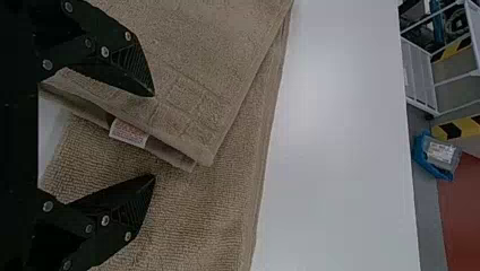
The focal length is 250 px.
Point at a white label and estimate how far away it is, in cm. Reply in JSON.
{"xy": [126, 132], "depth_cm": 18.2}
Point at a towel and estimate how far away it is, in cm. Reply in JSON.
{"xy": [207, 37], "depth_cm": 24.1}
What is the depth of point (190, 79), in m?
0.219
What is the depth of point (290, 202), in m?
0.244
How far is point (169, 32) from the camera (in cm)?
22.7
